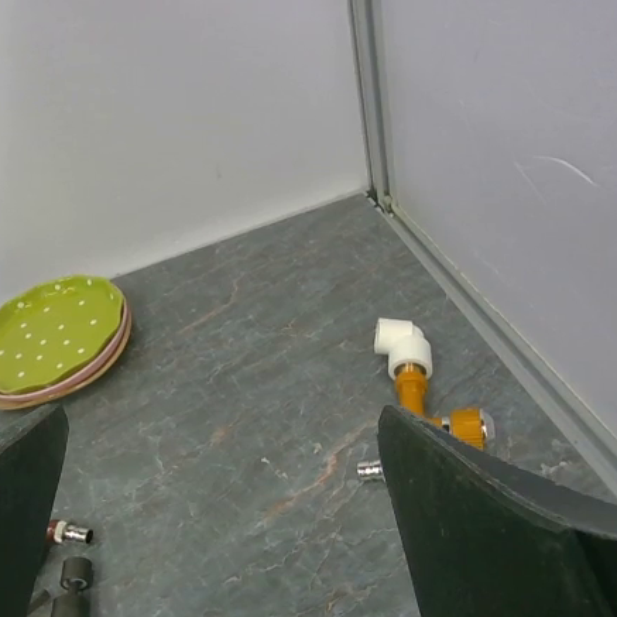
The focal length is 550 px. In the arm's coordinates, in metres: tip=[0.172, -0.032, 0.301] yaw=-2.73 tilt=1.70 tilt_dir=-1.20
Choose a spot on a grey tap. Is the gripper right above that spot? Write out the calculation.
Grey tap: at (68, 610)
Where the gripper would land: below the image
Error right in the image ≈ -0.202 m
Error up in the image ≈ 0.075 m
Image right, in the arm's axes = (cos(yaw), sin(yaw)) = (cos(-2.73), sin(-2.73)) = (-0.916, -0.400)
Image up, in the arm's axes = (-sin(yaw), cos(yaw)) = (0.400, -0.916)
Move = error right · image right + error up · image up = -0.202 · (-0.916, -0.400) + 0.075 · (0.400, -0.916) = (0.215, 0.012) m
Target = tip + move = (0.172, -0.032) + (0.215, 0.012) = (0.387, -0.020) m
Distance to move = √(0.215² + 0.012²) = 0.215 m
Lined up (within 0.02 m)? 0.215 ≥ 0.02, so no
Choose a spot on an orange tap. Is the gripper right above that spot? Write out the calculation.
Orange tap: at (417, 381)
Where the gripper would land: below the image
Error right in the image ≈ 0.095 m
Error up in the image ≈ 0.227 m
Image right, in the arm's axes = (cos(yaw), sin(yaw)) = (cos(-2.73), sin(-2.73)) = (-0.916, -0.400)
Image up, in the arm's axes = (-sin(yaw), cos(yaw)) = (0.400, -0.916)
Move = error right · image right + error up · image up = 0.095 · (-0.916, -0.400) + 0.227 · (0.400, -0.916) = (0.004, -0.246) m
Target = tip + move = (0.172, -0.032) + (0.004, -0.246) = (0.176, -0.278) m
Distance to move = √(0.004² + (-0.246)²) = 0.246 m
Lined up (within 0.02 m)? 0.246 ≥ 0.02, so no
